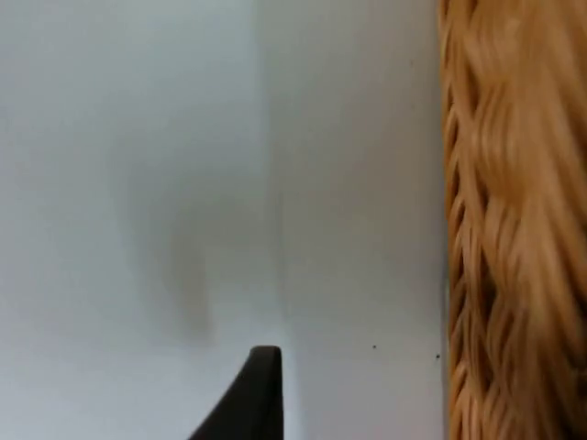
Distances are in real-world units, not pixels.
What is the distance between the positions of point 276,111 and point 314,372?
0.072 metres

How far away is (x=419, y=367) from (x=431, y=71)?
84 mm

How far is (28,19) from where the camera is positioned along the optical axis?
11.5cm

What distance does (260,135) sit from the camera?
0.137 meters

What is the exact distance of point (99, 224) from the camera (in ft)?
0.423

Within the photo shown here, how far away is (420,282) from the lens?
161 mm

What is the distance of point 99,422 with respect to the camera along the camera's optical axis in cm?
13.9

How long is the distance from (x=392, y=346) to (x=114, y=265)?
0.081 metres

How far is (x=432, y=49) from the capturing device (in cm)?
14.7

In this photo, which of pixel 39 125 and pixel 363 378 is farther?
pixel 363 378

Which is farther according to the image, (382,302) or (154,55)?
(382,302)

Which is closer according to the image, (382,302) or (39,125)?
(39,125)

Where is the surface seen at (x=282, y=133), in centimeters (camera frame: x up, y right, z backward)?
(2.4, -0.4, -13.9)

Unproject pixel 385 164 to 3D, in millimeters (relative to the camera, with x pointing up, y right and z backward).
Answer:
(18, 24, -151)

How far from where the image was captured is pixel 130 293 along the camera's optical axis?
13.5cm

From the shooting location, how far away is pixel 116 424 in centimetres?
14.1

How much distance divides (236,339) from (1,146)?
7.1 centimetres

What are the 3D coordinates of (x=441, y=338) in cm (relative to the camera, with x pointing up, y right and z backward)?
(-3.2, 4.3, -16.7)

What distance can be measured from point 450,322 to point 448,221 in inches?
1.16

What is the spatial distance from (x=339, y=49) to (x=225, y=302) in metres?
0.070

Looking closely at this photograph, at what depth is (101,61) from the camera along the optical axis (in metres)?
0.121
